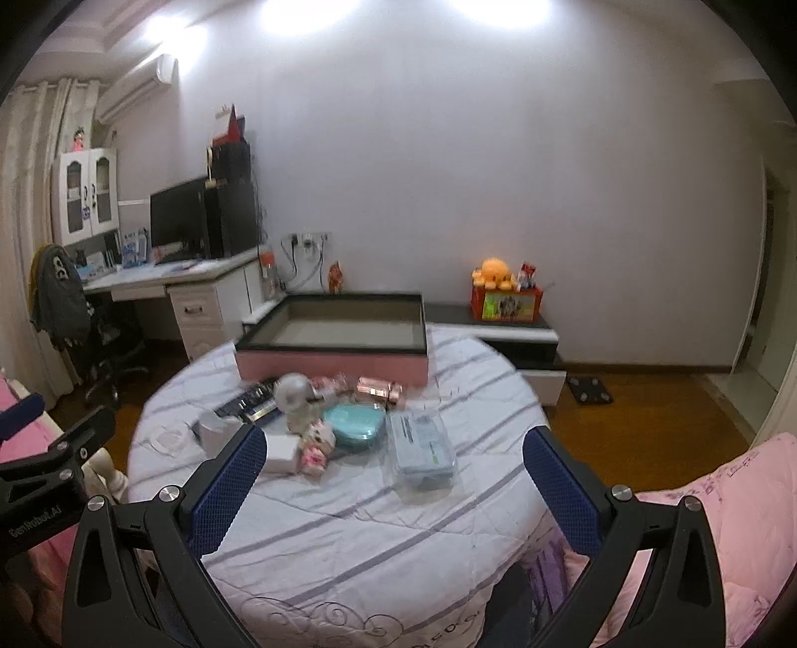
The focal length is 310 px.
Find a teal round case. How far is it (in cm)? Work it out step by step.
Location: (355, 424)
Opposite edges: (332, 428), (384, 428)
Size in the image = 384 - 332 = 52 px
Physical size ~ 5.5 cm
Distance = focal length * physical size / size in the image = 310 * 5.5 / 52 = 32.8 cm
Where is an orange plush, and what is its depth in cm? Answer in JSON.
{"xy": [493, 274], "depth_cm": 132.0}
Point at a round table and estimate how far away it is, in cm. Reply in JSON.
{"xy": [349, 529], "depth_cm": 22.2}
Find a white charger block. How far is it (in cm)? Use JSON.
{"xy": [279, 451], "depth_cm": 28.2}
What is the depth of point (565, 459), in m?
0.08
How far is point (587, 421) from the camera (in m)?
1.28
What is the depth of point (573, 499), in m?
0.07
